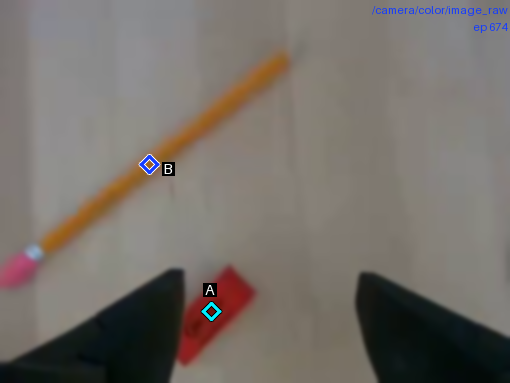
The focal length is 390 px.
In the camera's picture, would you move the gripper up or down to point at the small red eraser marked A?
Down.
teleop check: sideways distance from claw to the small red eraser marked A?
Left: 22 mm.
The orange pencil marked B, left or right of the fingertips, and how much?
Left: 55 mm.
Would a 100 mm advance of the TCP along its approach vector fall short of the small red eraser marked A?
No.
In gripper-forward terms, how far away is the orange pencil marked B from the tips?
103 mm.
